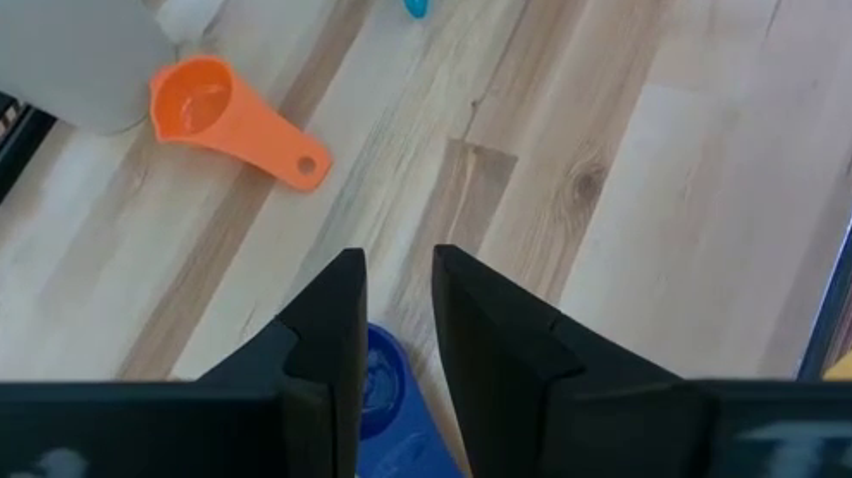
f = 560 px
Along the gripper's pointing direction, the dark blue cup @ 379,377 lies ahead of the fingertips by twelve centimetres.
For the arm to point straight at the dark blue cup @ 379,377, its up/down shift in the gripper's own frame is twelve centimetres down.
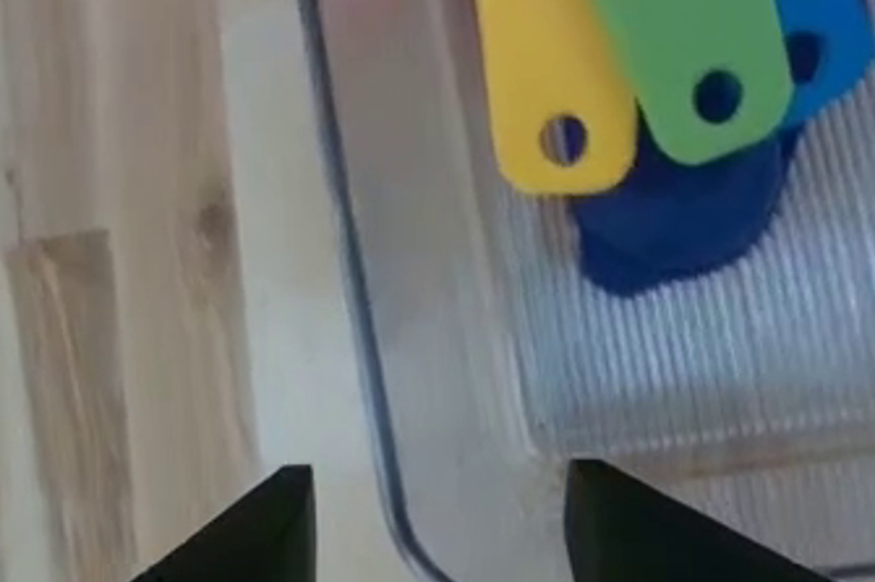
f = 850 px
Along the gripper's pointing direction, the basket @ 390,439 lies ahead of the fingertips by twelve centimetres.
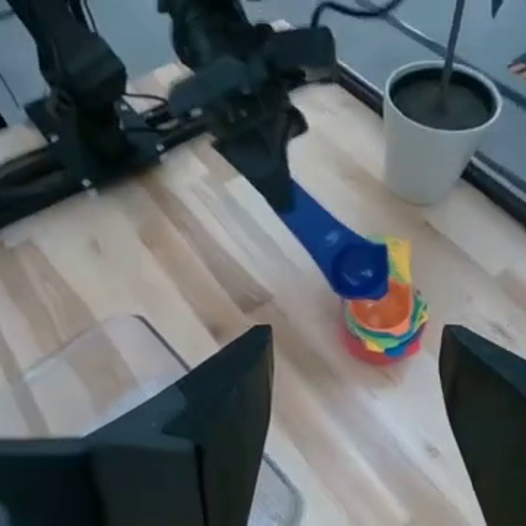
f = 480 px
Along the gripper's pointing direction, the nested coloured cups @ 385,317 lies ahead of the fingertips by thirty-two centimetres.
